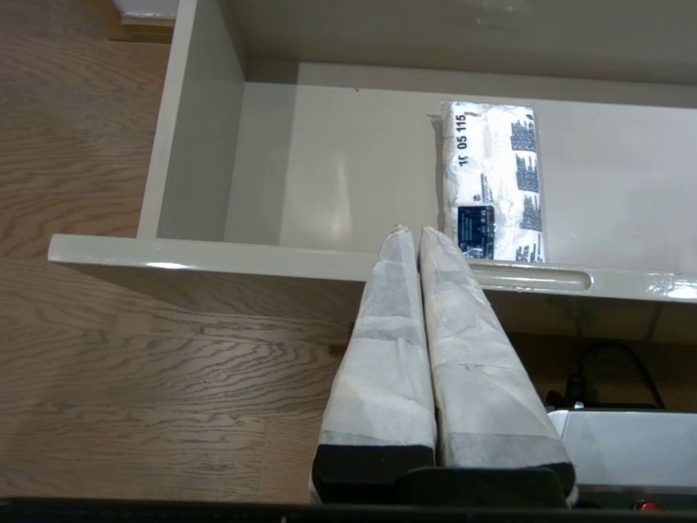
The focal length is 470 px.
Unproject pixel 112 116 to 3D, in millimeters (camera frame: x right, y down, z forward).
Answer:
(-497, -306, 1028)

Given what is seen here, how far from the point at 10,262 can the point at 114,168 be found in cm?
26.8

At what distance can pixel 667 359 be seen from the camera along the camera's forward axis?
0.837 m

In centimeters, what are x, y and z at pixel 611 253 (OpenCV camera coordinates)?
(28.7, -0.9, 49.6)

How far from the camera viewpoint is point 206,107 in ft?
1.473

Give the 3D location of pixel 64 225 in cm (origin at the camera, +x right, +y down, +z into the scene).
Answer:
(-56.1, -7.1, 96.6)

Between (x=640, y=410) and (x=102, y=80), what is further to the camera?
(x=102, y=80)

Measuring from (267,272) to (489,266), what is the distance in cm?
13.9

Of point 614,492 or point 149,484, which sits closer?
point 614,492

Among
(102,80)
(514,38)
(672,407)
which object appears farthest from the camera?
(102,80)

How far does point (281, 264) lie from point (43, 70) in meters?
1.072

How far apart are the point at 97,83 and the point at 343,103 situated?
0.753 m

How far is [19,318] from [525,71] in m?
0.973

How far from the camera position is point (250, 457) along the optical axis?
833 mm

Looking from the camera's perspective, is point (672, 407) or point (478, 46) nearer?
point (478, 46)

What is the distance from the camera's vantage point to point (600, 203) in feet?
1.675

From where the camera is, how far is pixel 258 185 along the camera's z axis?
0.535m

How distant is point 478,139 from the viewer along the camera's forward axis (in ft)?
1.629

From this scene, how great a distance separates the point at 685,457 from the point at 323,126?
609mm

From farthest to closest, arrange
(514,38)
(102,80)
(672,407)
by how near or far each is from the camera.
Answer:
1. (102,80)
2. (672,407)
3. (514,38)

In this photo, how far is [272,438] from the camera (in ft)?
2.751

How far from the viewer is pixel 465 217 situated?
18.88 inches

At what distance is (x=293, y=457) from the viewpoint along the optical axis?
82.8cm
